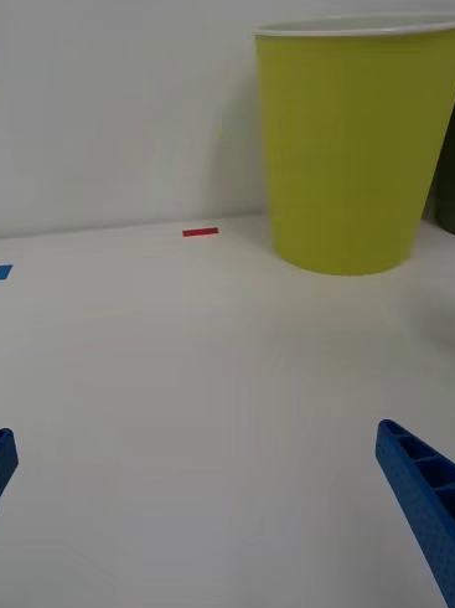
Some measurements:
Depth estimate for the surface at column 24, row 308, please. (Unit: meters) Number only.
0.488
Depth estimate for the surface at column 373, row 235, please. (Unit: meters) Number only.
0.489
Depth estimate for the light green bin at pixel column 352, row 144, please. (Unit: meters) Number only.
0.433
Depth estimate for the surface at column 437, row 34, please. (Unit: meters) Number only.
0.381
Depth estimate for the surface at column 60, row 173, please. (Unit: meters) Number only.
0.602
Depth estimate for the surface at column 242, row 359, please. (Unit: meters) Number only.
0.409
